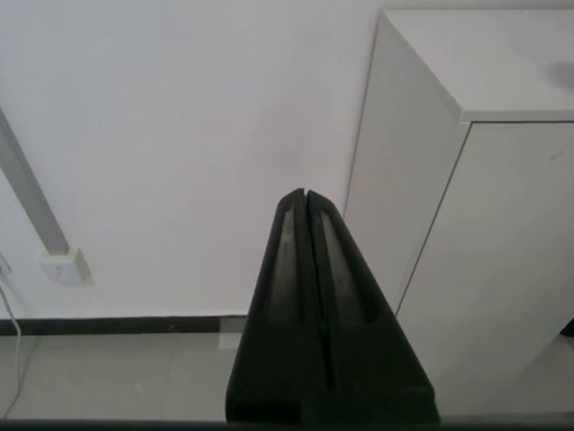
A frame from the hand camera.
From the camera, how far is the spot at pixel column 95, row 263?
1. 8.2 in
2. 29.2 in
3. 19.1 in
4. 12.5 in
2
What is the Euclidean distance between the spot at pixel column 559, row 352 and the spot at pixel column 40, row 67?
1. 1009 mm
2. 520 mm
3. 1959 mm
1
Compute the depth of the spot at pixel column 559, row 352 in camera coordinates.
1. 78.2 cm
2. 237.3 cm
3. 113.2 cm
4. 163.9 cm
1
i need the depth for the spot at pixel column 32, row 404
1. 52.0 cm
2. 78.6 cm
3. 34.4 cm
2
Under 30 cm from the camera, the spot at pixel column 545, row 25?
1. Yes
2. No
2
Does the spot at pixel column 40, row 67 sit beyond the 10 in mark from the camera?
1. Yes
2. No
1
